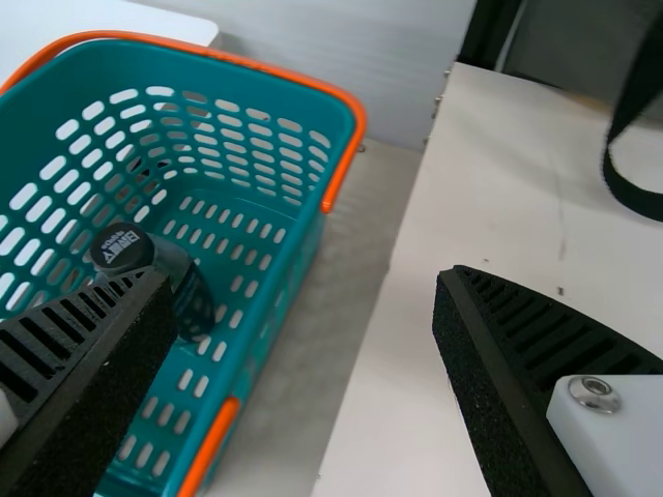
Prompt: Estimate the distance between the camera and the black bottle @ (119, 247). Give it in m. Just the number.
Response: 0.281

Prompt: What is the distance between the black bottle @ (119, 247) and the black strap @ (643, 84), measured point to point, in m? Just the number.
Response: 0.339

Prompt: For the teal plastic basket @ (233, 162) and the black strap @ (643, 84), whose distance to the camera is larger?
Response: teal plastic basket

